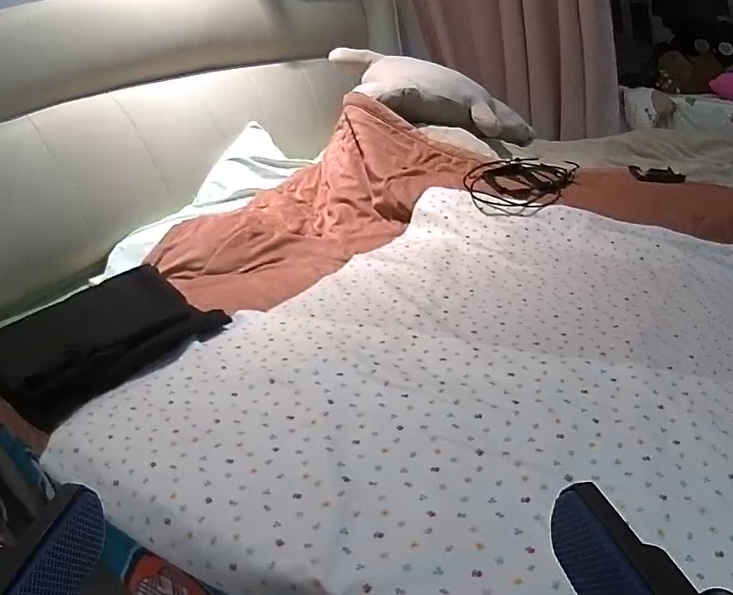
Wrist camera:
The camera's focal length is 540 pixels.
The depth at the point at [367, 455] is 44.2 centimeters.
The estimated depth of the point at [76, 176] from the camera is 102.5 centimeters.
Looking through the camera, the point at [225, 358] is about 61.7 centimeters away.
The Euclidean distance from the point at [76, 176] to the point at [668, 525] measures 117.9 centimeters.
The point at [225, 358] and the point at [593, 455] are 41.9 centimeters apart.
The point at [458, 38] is at a depth of 176.2 centimeters.
